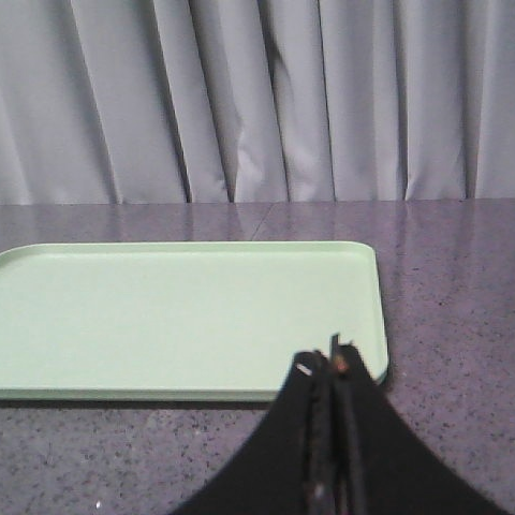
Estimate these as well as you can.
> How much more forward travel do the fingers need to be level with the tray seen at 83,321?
26.2 cm
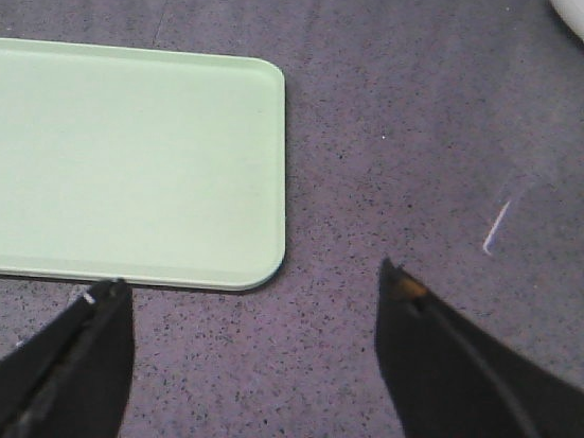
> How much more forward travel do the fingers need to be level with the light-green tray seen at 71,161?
28.8 cm
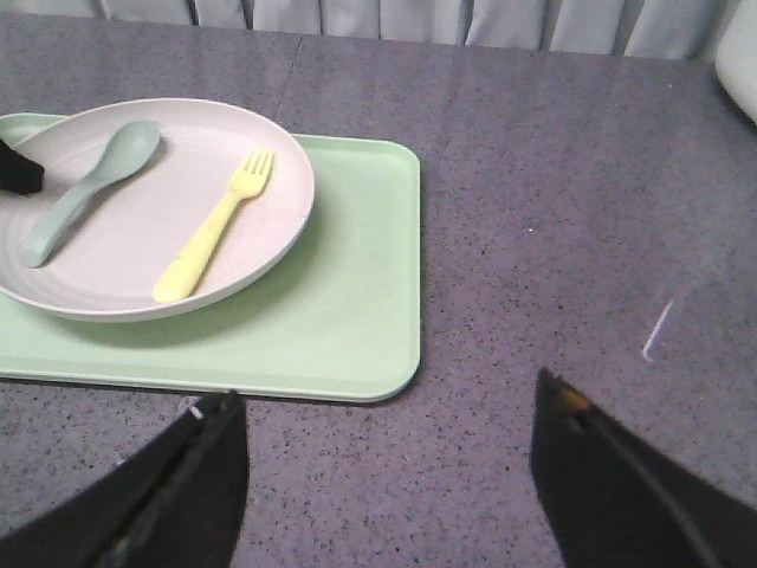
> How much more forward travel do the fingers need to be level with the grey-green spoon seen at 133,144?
38.8 cm
